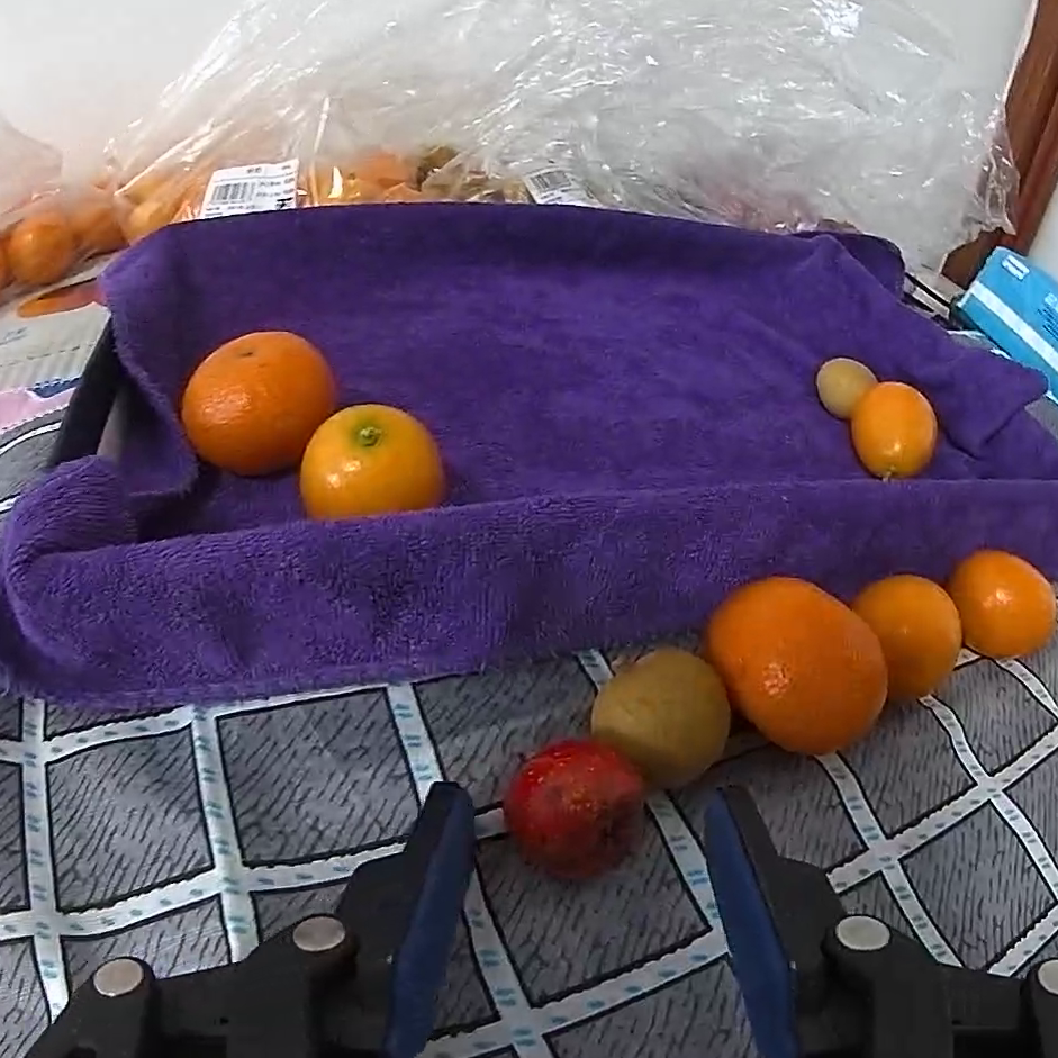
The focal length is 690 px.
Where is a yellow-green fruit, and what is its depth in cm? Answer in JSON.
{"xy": [663, 715], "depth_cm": 12.4}
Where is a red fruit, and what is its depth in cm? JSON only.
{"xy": [576, 822], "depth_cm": 11.0}
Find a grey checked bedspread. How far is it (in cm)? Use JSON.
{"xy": [174, 837], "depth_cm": 10.5}
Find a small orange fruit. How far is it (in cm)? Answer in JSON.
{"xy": [894, 428], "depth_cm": 21.0}
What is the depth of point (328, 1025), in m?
0.063
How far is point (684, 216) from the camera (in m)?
0.327
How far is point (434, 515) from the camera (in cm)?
12.1
